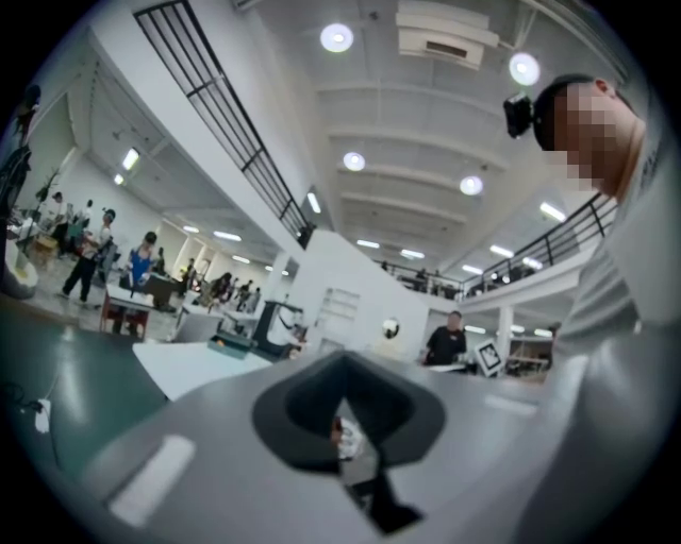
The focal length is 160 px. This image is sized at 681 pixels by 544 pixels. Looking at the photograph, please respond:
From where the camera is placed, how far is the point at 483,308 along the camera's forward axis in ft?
11.696

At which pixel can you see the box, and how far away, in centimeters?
(230, 343), 86.5 centimeters

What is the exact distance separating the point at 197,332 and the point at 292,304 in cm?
240.5

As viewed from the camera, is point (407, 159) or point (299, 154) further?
point (407, 159)

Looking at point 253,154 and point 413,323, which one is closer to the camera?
point 253,154

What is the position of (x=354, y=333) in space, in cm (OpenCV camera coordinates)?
(32.7, 150.9, 384.3)

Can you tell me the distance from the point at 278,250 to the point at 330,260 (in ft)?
4.968

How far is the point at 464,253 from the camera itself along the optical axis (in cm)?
549.5

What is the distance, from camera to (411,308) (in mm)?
3909

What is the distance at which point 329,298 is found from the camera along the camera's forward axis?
4.185 m

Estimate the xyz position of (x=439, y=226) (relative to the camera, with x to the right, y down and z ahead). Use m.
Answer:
(4.222, -1.988, 6.122)

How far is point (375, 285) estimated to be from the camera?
13.788ft

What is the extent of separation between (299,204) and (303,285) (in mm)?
2309

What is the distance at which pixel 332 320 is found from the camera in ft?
13.093

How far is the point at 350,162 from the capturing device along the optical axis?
11.827 feet

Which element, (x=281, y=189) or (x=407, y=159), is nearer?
(x=281, y=189)

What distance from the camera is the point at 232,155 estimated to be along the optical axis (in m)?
1.927

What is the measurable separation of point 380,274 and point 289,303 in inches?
102.59
